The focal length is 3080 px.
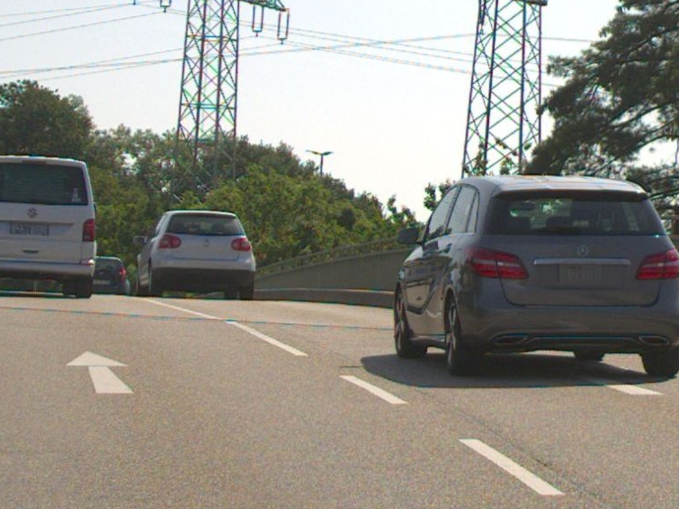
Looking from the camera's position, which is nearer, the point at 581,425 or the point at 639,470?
the point at 639,470

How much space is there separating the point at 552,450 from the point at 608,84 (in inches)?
1928

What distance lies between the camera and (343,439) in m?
17.6

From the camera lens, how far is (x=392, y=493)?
14.7 m

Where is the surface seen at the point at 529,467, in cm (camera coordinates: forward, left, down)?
(1592, -98, 109)

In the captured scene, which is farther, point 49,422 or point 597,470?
point 49,422

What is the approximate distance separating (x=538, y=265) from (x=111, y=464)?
21.7 feet

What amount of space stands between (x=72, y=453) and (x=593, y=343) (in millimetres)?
6346

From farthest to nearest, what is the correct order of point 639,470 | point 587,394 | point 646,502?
point 587,394, point 639,470, point 646,502

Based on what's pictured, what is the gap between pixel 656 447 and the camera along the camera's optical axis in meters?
17.1

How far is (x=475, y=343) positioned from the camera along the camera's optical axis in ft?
78.5

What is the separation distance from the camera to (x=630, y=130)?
64267 mm

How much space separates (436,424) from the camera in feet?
61.1

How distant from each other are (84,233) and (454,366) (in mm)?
17873

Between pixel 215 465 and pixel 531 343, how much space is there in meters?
6.39

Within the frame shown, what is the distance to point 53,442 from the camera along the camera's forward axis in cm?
1731

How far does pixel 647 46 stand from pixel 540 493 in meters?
50.9

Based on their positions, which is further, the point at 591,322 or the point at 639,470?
the point at 591,322

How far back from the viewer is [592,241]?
72.7ft

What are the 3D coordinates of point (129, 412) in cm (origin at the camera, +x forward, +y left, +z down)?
(1946, 132, 99)

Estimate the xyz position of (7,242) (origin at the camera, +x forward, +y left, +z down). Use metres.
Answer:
(42.03, 4.51, -0.17)

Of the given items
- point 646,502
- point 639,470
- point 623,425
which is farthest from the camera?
point 623,425

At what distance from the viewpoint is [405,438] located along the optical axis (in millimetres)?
17647
